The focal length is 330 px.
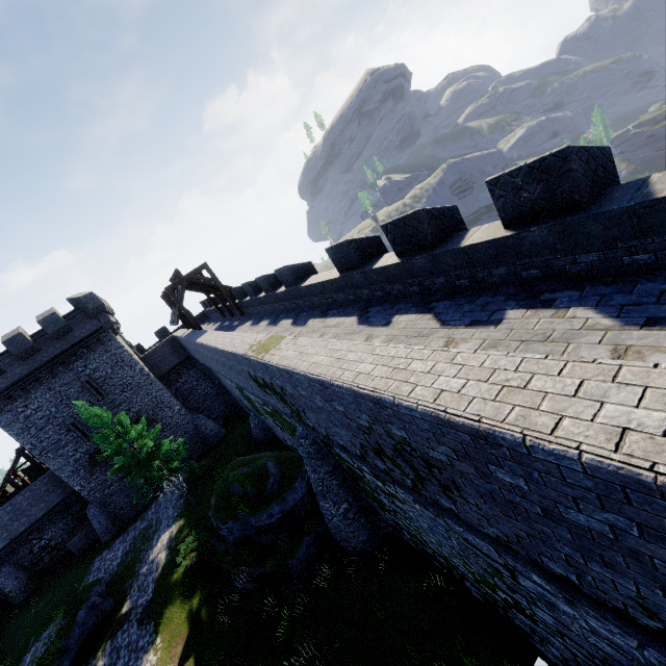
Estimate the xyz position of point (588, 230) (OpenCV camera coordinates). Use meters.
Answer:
(3.80, -1.52, 4.95)

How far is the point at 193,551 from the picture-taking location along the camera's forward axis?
18609mm

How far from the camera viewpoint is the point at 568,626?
19.6ft

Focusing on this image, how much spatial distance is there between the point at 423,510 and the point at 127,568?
966 inches

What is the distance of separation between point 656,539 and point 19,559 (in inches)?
1680

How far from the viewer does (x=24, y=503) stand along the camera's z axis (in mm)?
27938

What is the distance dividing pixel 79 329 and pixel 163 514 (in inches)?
633

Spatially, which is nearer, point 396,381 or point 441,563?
point 396,381

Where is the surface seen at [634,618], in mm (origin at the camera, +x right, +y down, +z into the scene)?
(2737, 2595, 3025)

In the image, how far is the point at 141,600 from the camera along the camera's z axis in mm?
18859

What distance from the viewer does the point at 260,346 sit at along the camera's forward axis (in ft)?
30.4

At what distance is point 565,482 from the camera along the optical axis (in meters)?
2.46

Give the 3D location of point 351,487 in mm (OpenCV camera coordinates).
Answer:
(745, 6323, 13625)

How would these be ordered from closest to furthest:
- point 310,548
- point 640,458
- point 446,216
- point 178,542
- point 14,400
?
point 640,458 → point 446,216 → point 310,548 → point 178,542 → point 14,400

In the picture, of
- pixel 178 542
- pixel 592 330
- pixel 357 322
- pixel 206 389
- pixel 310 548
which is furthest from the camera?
pixel 206 389

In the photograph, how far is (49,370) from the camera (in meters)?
25.9

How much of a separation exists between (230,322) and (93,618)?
18.8 meters

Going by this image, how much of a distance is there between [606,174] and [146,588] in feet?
89.4

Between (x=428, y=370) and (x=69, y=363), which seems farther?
(x=69, y=363)

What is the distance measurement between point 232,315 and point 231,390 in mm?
8792

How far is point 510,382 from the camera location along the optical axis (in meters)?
3.03

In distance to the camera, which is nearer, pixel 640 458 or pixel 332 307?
pixel 640 458

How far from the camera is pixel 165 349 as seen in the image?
32375mm
